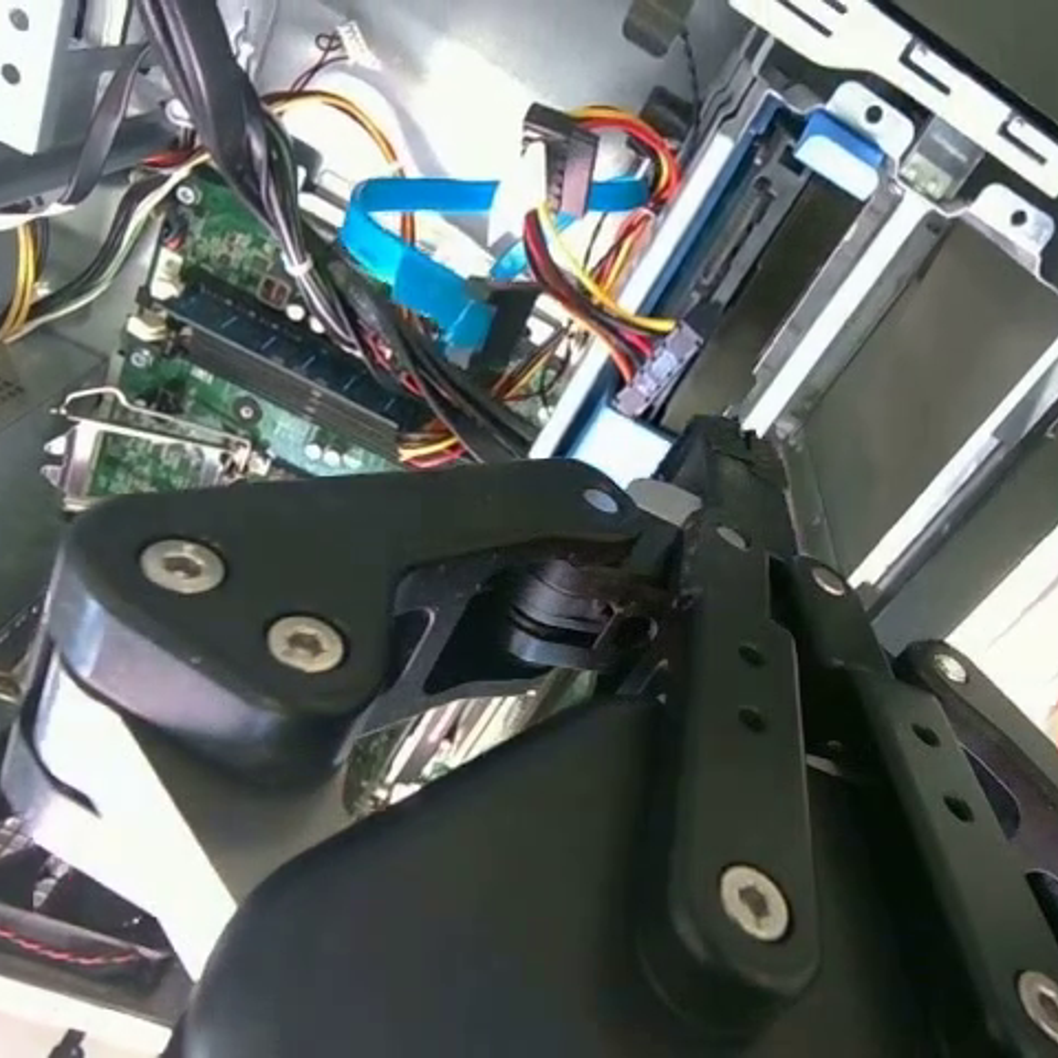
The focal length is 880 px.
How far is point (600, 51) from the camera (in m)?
0.30
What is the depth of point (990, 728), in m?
0.11
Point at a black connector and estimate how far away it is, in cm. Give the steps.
Location: (571, 148)
Endpoints: (549, 201), (564, 114)
Apparent span = √((564 - 549)² + (201 - 114)²) = 88 px
Physical span ≈ 1.7 cm
Distance from the camera = focal length · physical span / apparent span = 880 · 1.7 / 88 = 17.0 cm
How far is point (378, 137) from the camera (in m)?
0.29
